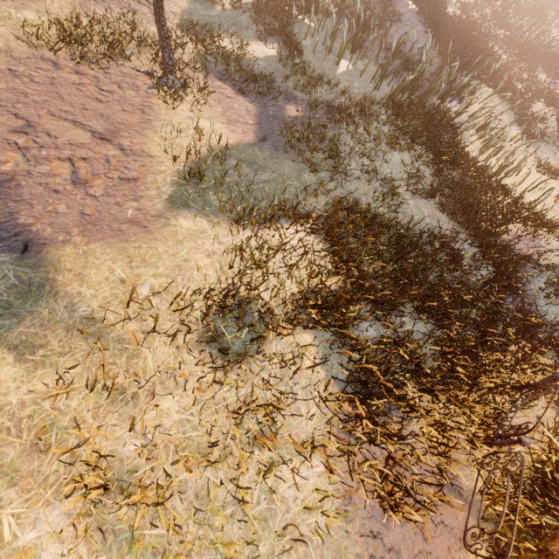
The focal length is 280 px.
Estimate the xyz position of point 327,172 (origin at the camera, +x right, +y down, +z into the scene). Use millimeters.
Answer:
(1172, -2635, 6883)

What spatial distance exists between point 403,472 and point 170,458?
3.36 metres

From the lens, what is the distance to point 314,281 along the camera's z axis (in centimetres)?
502

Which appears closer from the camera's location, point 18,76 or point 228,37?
point 18,76

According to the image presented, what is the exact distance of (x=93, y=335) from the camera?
11.5 ft

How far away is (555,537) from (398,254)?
18.1 feet

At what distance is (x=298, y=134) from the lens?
23.0 ft

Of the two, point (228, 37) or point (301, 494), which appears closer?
point (301, 494)

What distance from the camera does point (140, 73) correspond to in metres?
6.93

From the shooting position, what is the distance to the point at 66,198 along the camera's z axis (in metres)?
4.50

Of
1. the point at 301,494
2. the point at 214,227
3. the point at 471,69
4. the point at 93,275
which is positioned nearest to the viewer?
the point at 301,494

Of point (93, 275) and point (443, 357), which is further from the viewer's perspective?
point (443, 357)

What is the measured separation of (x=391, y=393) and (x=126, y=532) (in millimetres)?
3634

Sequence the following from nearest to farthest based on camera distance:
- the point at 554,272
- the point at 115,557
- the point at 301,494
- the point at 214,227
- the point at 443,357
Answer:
the point at 115,557 → the point at 301,494 → the point at 214,227 → the point at 443,357 → the point at 554,272

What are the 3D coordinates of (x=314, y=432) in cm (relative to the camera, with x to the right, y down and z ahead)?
(48, 207, 377)

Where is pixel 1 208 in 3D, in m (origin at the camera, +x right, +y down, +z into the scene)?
(-4.11, -1.05, 4.13)

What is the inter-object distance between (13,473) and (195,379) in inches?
71.7

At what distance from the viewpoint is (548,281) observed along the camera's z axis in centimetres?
823

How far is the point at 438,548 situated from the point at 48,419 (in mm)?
5408

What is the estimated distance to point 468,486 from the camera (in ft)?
16.2

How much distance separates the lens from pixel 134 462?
2.97m

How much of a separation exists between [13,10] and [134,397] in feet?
31.5

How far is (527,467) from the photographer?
18.1ft
